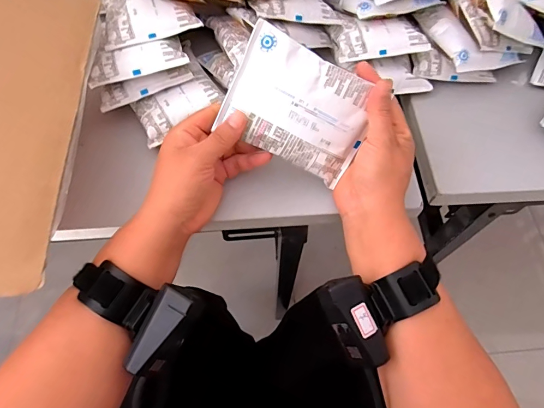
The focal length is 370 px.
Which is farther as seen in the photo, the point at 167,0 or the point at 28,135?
the point at 167,0

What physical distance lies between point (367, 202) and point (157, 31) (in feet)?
0.89

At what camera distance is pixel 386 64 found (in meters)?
0.41

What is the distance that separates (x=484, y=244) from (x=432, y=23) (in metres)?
1.70

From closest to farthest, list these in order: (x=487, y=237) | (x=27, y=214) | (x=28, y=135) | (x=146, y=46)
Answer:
(x=27, y=214) → (x=28, y=135) → (x=146, y=46) → (x=487, y=237)

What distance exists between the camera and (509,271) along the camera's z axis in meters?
1.71

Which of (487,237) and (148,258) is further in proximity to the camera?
(487,237)

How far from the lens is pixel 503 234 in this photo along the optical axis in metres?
1.76

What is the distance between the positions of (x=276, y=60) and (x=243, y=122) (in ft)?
0.19

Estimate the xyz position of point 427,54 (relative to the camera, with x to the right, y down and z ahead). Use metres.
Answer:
(0.176, -0.169, 0.421)

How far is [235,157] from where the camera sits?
0.36 metres

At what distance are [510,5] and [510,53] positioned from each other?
57 millimetres

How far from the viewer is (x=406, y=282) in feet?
0.96

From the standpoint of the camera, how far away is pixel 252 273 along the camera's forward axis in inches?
42.15

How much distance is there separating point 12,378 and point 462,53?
0.50m

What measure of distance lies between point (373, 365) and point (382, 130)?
0.19m

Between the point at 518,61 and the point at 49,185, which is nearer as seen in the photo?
the point at 49,185

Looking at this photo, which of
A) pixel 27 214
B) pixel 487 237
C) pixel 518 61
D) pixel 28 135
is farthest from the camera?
pixel 487 237

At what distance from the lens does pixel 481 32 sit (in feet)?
1.32

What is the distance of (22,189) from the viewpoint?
0.27 metres

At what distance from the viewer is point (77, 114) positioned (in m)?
0.31

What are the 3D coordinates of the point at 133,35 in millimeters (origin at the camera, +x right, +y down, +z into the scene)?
(-140, -171, 378)

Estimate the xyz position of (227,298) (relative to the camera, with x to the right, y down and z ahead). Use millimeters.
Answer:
(-127, 266, 1055)
